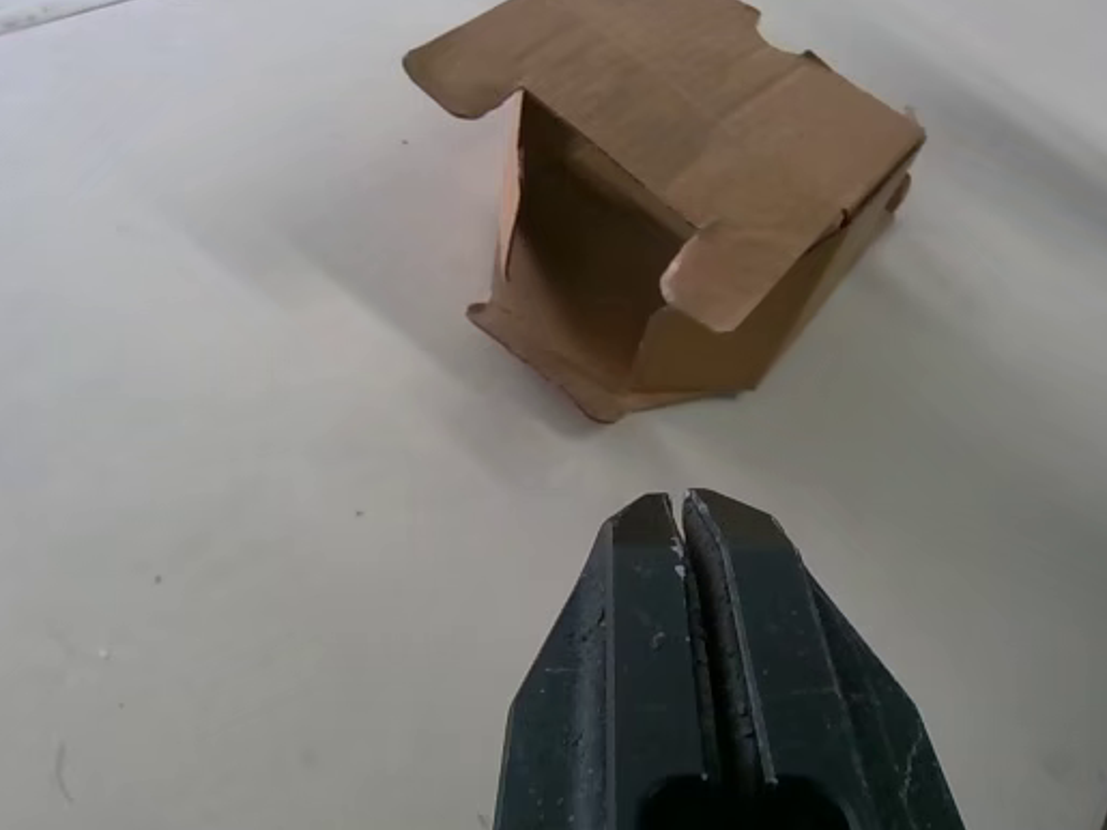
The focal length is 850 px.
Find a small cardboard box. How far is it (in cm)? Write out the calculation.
Location: (699, 183)
Endpoints: (456, 29), (809, 314)
Size in pixels = sqrt((809 - 456)^2 + (314 - 29)^2) = 454 px
Actual size ≈ 12.2 cm
Distance from the camera = focal length * actual size / size in pixels = 850 * 12.2 / 454 = 22.8 cm
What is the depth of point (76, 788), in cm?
15.7
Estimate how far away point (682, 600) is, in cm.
7.0
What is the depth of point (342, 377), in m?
0.22
